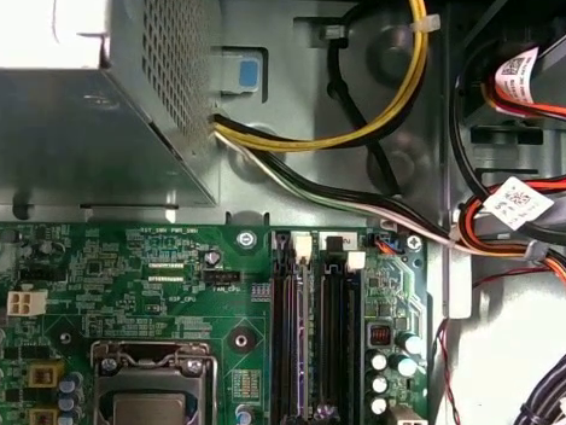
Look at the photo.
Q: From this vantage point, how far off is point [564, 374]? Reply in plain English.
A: As far as I can tell, point [564, 374] is 15.9 cm from the camera.
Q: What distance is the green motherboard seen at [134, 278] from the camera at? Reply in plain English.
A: The estimated depth of the green motherboard seen at [134, 278] from the camera is 20.5 cm.
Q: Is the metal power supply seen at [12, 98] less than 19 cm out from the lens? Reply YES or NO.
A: YES
